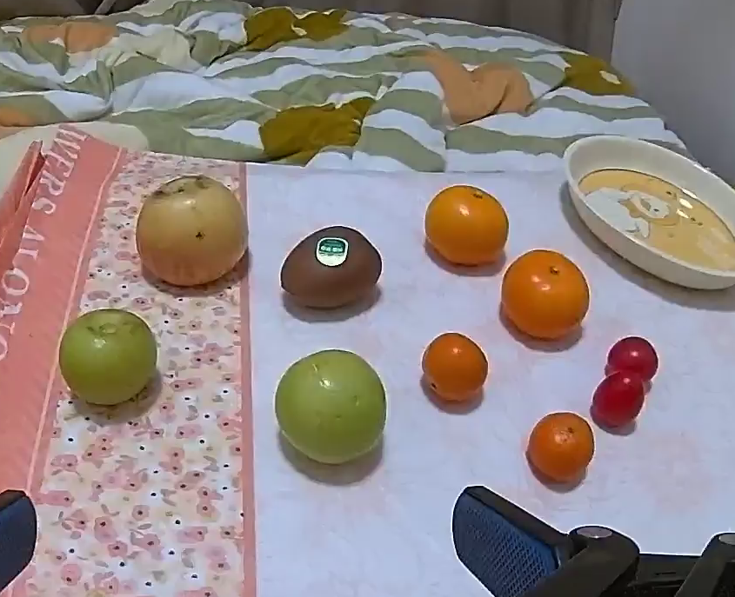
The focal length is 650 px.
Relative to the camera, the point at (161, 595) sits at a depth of 26.2 cm.
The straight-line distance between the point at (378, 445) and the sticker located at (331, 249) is 12.3 cm.
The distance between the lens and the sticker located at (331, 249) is 39.6 cm.
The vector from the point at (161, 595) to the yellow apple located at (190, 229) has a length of 21.8 cm.
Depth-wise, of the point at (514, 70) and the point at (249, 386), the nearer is the point at (249, 386).
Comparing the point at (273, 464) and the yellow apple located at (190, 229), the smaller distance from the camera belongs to the point at (273, 464).
